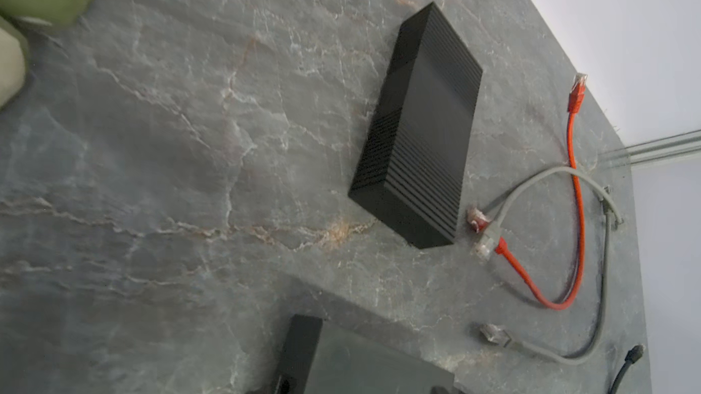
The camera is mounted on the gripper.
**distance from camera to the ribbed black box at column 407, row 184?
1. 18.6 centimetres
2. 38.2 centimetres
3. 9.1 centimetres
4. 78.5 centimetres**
1

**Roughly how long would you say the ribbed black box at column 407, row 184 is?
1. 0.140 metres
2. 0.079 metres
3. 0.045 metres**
1

